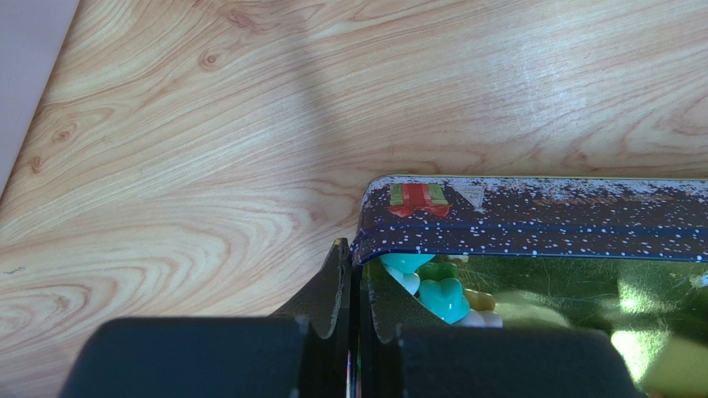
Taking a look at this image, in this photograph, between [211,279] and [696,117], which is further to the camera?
[211,279]

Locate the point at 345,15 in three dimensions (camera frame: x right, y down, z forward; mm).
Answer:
(-3, -64, 128)

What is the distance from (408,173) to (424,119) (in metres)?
0.023

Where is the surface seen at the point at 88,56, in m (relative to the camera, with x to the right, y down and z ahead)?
(-0.102, -0.055, 0.141)

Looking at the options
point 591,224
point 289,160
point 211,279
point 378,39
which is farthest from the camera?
point 211,279

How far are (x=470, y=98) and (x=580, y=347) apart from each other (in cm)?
11.9

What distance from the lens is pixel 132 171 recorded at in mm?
160

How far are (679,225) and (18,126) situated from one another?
238 millimetres

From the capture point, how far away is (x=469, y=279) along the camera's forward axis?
0.158 meters

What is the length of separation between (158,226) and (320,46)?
4.35 inches

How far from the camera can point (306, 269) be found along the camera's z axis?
0.174 meters

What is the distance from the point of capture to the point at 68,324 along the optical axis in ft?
0.662

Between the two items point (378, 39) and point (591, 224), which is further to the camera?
point (378, 39)

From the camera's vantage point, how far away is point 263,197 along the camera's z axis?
0.525 ft

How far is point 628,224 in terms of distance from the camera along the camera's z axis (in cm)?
10.9

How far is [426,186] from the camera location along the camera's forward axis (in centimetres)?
13.5

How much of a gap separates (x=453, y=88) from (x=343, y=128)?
0.044 meters

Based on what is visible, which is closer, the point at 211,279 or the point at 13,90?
the point at 13,90

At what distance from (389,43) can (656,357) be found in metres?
0.187

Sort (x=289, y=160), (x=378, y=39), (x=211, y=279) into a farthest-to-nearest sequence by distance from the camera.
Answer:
(x=211, y=279)
(x=289, y=160)
(x=378, y=39)

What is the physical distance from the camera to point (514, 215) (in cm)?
11.5

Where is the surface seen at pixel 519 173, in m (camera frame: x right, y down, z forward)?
(0.067, -0.010, 0.146)

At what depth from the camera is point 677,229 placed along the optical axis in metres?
0.107
